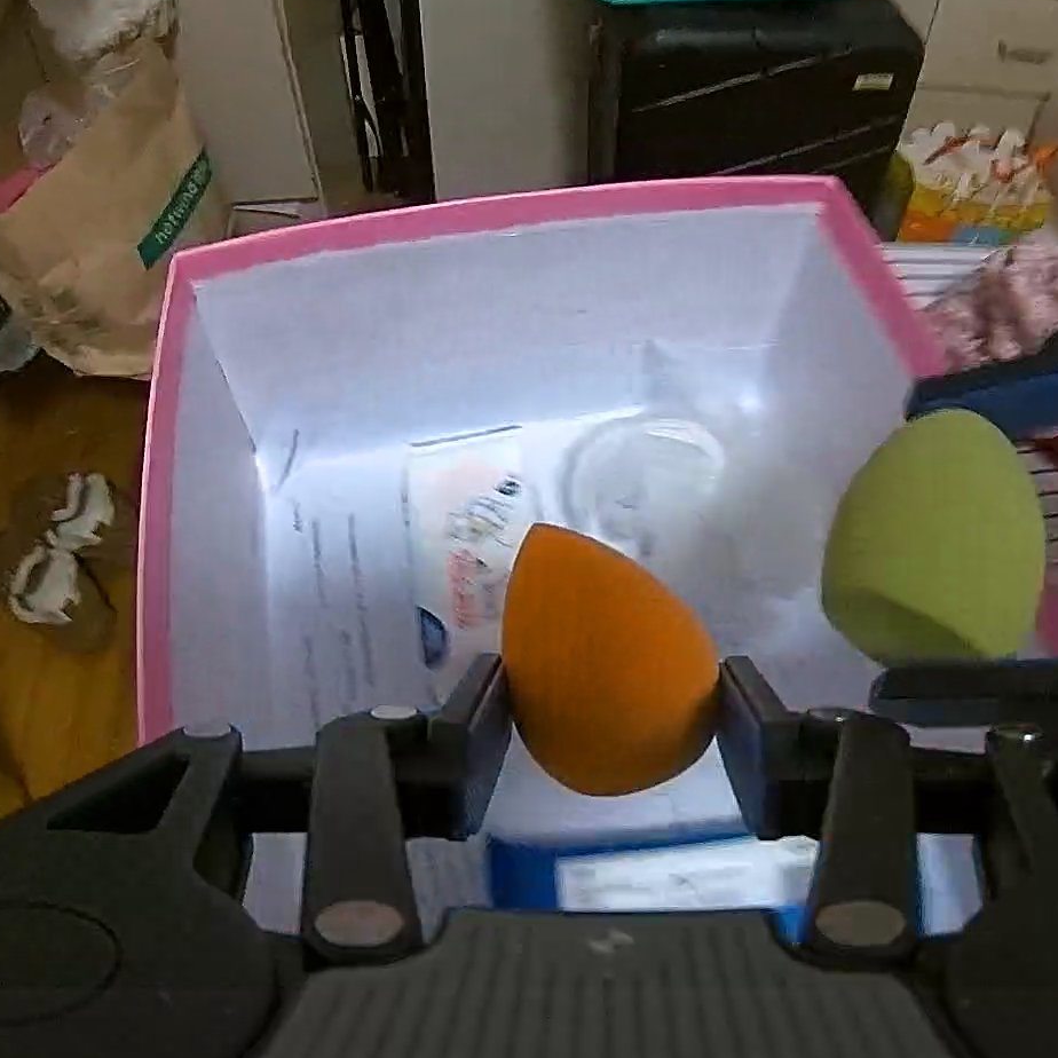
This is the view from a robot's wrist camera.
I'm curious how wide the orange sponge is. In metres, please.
About 0.039 m
